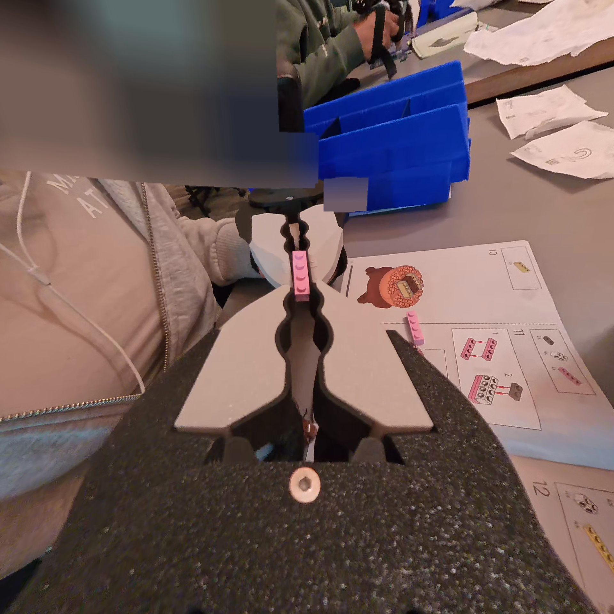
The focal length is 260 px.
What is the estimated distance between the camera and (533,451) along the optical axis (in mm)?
149

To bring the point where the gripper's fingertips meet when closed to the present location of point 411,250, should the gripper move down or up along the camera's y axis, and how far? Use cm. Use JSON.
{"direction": "up", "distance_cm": 5.4}

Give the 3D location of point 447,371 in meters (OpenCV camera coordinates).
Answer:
(0.104, 0.047, 0.191)

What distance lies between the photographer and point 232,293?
1.155 ft

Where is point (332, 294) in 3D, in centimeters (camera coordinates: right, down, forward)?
(1.1, -0.6, 11.4)

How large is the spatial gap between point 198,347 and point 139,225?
21.4 centimetres

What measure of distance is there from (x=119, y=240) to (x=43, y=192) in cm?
5.4

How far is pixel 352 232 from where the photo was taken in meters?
0.352

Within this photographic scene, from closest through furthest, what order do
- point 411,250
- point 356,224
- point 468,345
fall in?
point 468,345
point 411,250
point 356,224

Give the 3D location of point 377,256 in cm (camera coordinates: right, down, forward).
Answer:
(8.2, -5.9, 30.1)

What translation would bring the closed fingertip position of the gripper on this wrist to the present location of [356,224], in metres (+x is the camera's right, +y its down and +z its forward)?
(0.071, -0.105, 0.217)

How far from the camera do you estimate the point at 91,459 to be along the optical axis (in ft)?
0.611

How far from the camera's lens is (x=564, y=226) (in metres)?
0.246

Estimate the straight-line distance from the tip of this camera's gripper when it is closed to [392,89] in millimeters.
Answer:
439

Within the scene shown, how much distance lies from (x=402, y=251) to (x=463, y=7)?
125.4 centimetres

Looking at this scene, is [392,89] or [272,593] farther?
[392,89]

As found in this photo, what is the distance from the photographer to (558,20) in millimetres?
467

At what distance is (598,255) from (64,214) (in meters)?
0.431

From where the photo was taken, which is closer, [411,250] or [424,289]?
[424,289]

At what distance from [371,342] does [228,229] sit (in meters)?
0.293

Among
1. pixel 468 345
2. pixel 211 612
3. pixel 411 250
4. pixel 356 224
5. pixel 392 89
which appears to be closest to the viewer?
pixel 211 612

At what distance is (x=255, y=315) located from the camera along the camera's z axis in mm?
102

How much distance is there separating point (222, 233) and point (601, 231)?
0.384 m

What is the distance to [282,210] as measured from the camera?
217 millimetres

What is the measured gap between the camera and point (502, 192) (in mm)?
304

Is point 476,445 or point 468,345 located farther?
point 468,345

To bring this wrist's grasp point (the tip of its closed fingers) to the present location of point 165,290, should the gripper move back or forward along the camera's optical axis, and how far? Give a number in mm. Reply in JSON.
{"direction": "forward", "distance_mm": 87}
